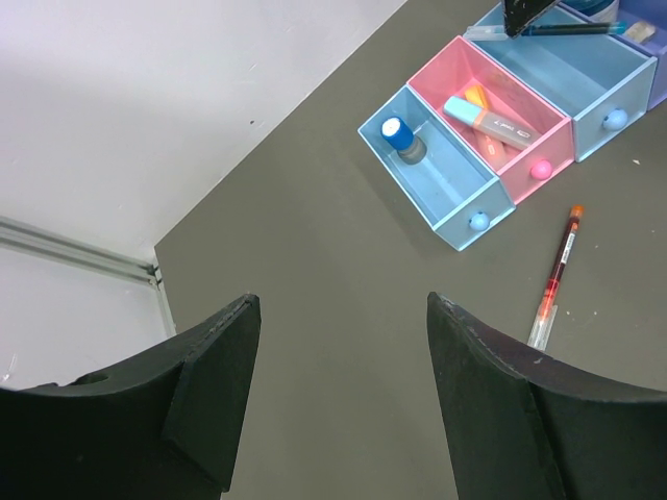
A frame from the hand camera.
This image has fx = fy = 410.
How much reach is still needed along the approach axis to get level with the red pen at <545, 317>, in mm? 113 millimeters
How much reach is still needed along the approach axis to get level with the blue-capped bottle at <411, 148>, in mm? 316 millimeters
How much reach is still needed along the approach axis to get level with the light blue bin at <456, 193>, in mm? 263 millimeters
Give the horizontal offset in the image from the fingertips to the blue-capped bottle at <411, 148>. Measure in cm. 8.0 centimeters right
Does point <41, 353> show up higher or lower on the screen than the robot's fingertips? lower
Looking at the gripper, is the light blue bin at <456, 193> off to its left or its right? right
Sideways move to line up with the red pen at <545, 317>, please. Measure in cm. 18.8 centimeters right
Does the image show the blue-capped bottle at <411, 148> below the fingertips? no
